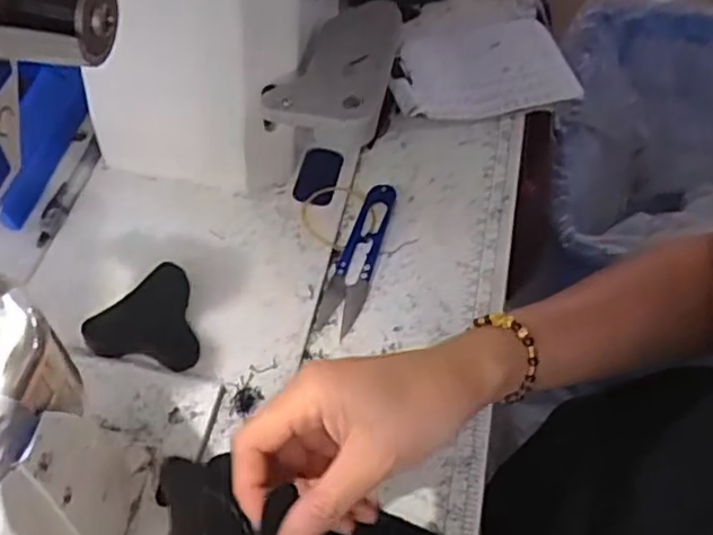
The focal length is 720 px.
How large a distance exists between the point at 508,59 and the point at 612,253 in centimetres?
21.5

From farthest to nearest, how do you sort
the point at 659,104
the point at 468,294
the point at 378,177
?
the point at 659,104 > the point at 378,177 > the point at 468,294

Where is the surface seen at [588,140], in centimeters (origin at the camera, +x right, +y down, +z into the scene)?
(25.4, -13.9, 79.1)

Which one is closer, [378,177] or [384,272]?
[384,272]

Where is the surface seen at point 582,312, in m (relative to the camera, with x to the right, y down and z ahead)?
(0.123, 0.024, 0.391)

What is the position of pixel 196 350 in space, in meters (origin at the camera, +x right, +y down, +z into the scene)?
(-0.096, 0.050, 0.433)

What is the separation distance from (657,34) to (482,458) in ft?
2.189

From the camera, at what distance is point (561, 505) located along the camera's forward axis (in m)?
0.411

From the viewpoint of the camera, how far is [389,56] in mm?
450

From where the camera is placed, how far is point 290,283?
463 mm

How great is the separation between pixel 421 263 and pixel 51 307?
0.760 ft

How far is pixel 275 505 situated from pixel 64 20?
233 millimetres

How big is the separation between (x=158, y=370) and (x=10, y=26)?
1.023ft

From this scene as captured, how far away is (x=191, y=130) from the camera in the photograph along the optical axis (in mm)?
552

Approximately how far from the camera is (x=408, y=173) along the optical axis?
0.521 metres

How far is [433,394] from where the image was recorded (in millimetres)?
331

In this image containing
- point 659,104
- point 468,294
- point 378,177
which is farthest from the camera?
point 659,104

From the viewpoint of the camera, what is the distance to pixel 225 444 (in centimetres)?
40.4

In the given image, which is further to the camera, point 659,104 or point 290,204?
point 659,104

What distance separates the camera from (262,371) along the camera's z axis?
0.430m

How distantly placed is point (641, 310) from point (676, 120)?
0.598m

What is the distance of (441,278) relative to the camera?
1.528 ft

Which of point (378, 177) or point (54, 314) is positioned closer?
point (54, 314)
